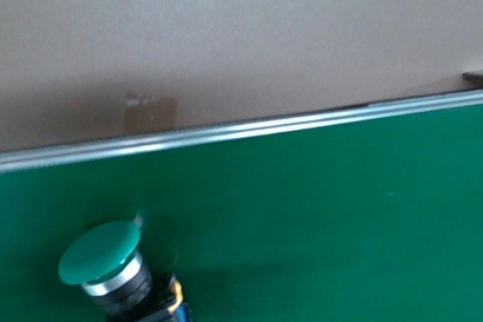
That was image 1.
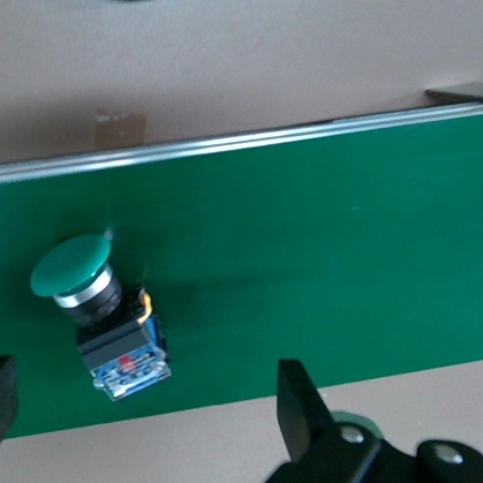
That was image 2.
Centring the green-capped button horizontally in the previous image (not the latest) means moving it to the right.
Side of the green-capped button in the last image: left.
